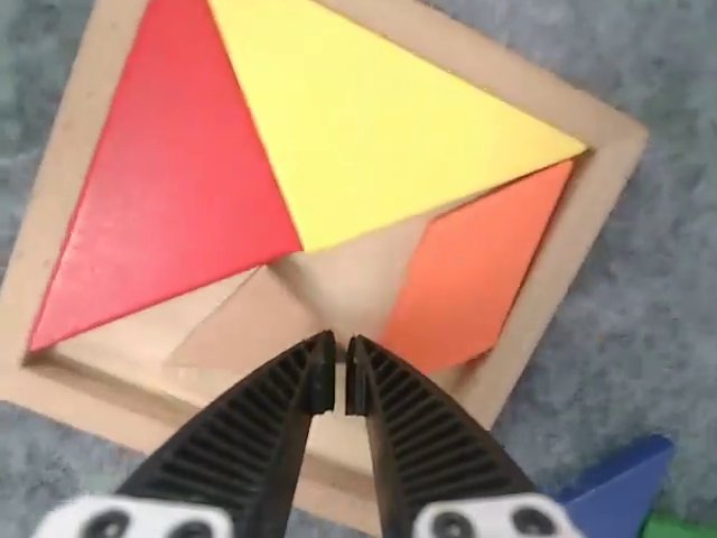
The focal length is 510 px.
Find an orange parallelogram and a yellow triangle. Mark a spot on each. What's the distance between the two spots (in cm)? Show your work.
Orange parallelogram: at (476, 270), depth: about 11.8 cm
Yellow triangle: at (370, 124), depth: about 11.0 cm
Difference in the image plane: about 4.0 cm
Depth difference = 11.8 - 11.0 = 0.8 cm
Straight-line distance = sqrt(difference in the image plane^2 + depth difference^2) = sqrt(4.0^2 + 0.8^2) = 4.1 cm
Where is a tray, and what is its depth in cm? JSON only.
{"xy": [577, 224], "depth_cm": 11.7}
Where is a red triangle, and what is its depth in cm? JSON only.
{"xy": [169, 224], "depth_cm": 11.3}
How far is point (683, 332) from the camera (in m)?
0.133
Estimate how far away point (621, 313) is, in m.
0.131
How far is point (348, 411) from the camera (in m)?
0.115
